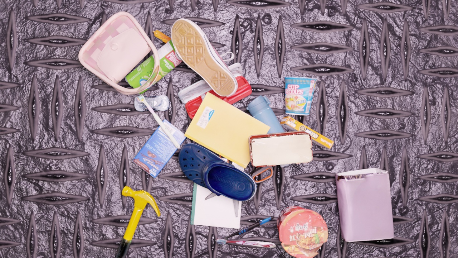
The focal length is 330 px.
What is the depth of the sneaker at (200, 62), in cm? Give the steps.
Opposite edges: (175, 21), (227, 96)
True size across the line of sight ≈ 24.7 cm
Apparent size = √((227 - 175)² + (96 - 21)²) = 91 px
Distance = focal length · true size / apparent size = 330 · 24.7 / 91 = 89.6 cm
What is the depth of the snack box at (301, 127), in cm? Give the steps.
Opposite edges: (282, 118), (332, 147)
True size across the line of sight ≈ 17.1 cm
Apparent size = √((332 - 282)² + (147 - 118)²) = 58 px
Distance = focal length · true size / apparent size = 330 · 17.1 / 58 = 97.3 cm
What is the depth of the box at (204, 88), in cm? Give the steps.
Opposite edges: (185, 108), (245, 78)
True size across the line of sight ≈ 19.4 cm
Apparent size = √((245 - 185)² + (108 - 78)²) = 67 px
Distance = focal length · true size / apparent size = 330 · 19.4 / 67 = 95.6 cm
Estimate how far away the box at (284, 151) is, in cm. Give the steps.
Opposite edges: (249, 152), (312, 145)
True size across the line of sight ≈ 17.4 cm
Apparent size = √((312 - 249)² + (152 - 145)²) = 63 px
Distance = focal length · true size / apparent size = 330 · 17.4 / 63 = 91.1 cm
